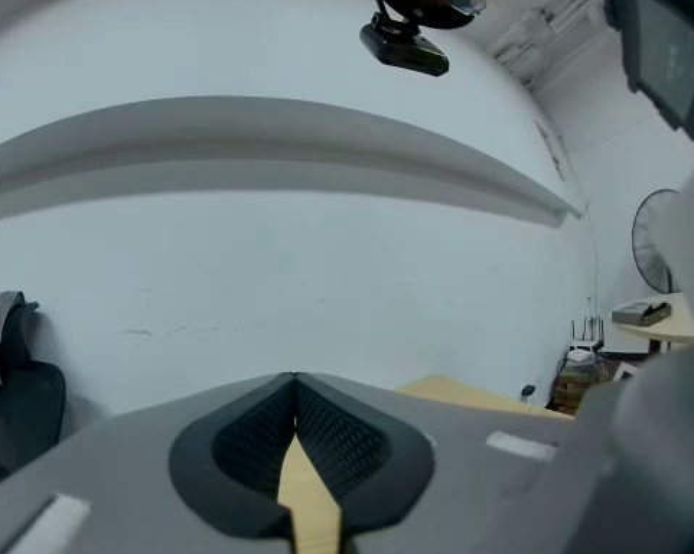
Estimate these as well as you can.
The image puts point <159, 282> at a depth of forty centimetres.
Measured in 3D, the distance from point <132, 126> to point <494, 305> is one hundred forty-one centimetres.
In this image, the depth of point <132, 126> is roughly thirty-one centimetres.
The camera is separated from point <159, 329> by thirty-eight centimetres.
